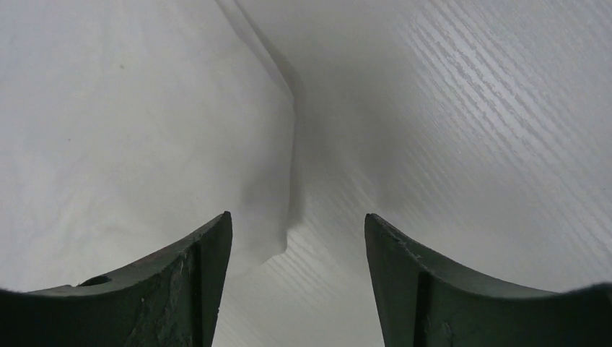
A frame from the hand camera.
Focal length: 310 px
**How much farther away does the point at (182, 138) sit than the point at (300, 78)?**
about 1.0 inches

**How much farther away does the point at (525, 77) sit than the point at (131, 313)?**
about 2.5 inches

**How much farther away does the point at (178, 212) sit than the point at (362, 51)?**
about 2.1 inches

**I need the actual distance from the point at (131, 313) to the point at (182, 138), not the on-screen one.**
about 5.0 inches

**Say the depth of the point at (33, 264).**
about 9.5 inches

